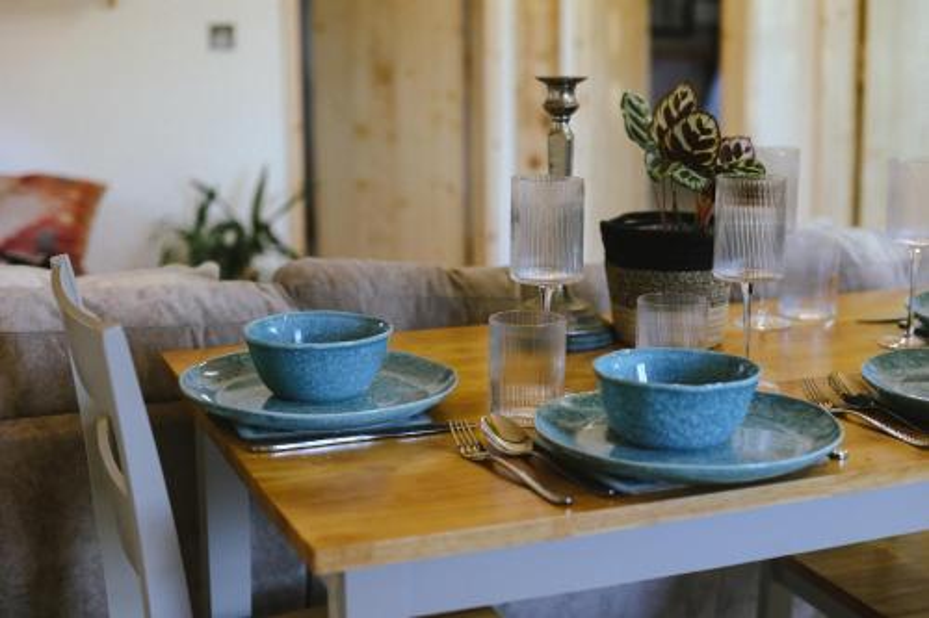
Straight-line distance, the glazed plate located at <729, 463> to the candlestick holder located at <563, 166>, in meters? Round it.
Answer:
Straight line: 0.68 m.
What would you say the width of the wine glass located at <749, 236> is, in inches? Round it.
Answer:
About 3 in, judging by the image.
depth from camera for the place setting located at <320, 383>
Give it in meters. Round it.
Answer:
The depth is 1.84 m.
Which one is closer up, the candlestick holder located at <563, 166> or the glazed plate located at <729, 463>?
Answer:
The nearer one is the glazed plate.
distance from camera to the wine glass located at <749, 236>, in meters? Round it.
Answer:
It's roughly 2.02 m from the lens.
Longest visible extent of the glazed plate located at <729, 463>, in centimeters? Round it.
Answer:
I'd guess 27 cm.
